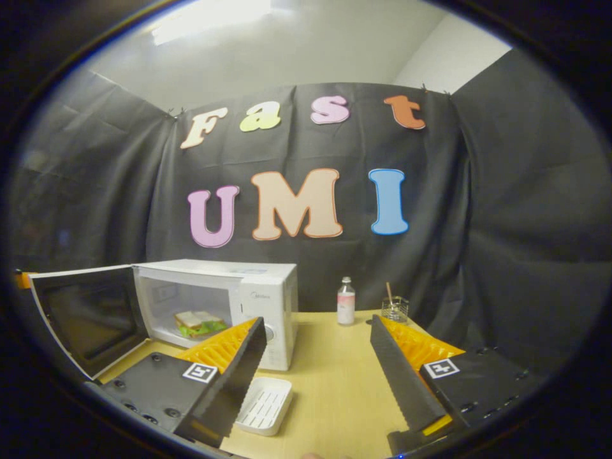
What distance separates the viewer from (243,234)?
831 mm

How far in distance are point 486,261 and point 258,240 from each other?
3.126ft

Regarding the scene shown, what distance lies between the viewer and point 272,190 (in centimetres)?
82.9

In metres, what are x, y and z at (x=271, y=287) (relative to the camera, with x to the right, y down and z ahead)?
(-0.060, 0.114, 0.339)

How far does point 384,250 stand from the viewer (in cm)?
75.6

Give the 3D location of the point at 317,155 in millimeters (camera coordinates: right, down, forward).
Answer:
(47, -357, 826)

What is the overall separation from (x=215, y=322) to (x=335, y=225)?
565 millimetres

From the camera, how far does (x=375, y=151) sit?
0.79m

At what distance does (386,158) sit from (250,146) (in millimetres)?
619

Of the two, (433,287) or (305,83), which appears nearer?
(433,287)

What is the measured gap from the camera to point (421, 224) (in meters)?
0.73

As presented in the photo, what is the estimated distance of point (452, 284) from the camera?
70.5cm

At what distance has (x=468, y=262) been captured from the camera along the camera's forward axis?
2.235 feet

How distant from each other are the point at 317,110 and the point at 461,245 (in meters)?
0.98

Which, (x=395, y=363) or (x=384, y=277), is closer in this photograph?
(x=395, y=363)

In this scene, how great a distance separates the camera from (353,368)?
1.163 ft

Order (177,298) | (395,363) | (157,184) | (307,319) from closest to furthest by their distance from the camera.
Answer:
1. (395,363)
2. (177,298)
3. (307,319)
4. (157,184)
